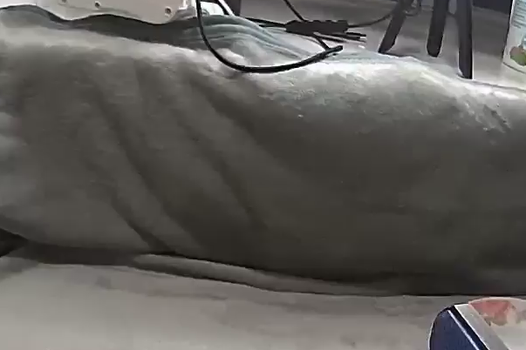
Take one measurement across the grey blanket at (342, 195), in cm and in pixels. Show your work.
Actual size: about 20.3 cm
Endpoints: (332, 278), (362, 50)
Size in pixels = sqrt((362 - 332)^2 + (278 - 50)^2) = 230 px
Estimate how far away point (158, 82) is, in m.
0.417
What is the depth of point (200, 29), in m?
0.433
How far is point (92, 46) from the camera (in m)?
0.424
